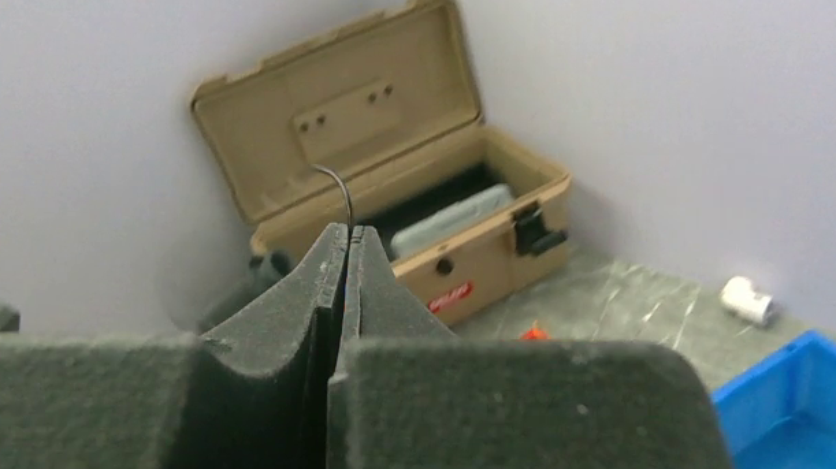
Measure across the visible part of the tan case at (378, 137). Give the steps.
Physical size ≈ 47.1 cm
Edges: (332, 31), (458, 320)
Size in the image = √((458 - 332)² + (320 - 31)²) = 315 px
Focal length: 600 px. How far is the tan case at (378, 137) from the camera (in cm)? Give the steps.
Depth = focal length · physical size / size in the image = 600 · 47.1 / 315 = 89.7 cm
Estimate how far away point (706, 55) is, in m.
0.680
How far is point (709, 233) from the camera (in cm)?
79.5
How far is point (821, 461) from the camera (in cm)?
60.6
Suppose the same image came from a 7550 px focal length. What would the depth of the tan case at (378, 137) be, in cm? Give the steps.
Depth = focal length · physical size / size in the image = 7550 · 47.1 / 315 = 1128.9 cm
